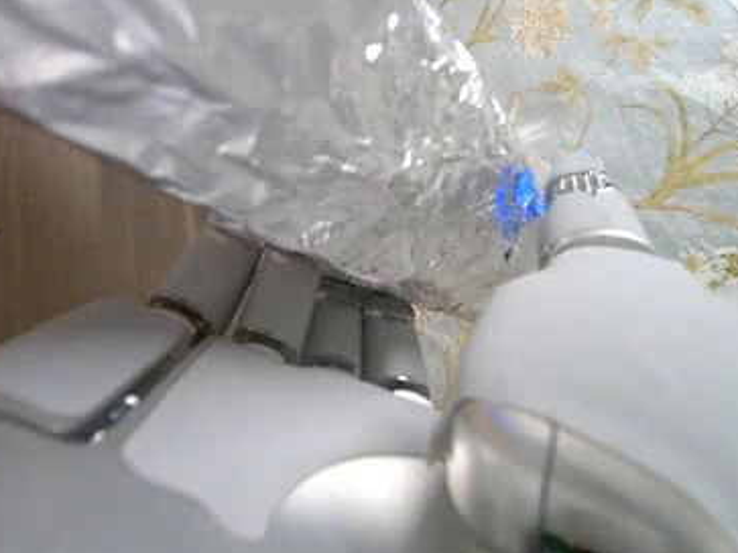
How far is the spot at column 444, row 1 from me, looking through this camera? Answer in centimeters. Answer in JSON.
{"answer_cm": 62.1}
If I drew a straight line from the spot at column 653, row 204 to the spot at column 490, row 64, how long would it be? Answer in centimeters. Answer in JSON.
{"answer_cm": 25.0}
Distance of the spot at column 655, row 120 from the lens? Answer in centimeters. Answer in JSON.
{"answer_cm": 48.3}
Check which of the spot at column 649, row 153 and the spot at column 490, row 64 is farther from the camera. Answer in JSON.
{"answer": "spot at column 490, row 64"}
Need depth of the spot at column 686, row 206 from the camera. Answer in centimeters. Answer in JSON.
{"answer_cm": 46.2}
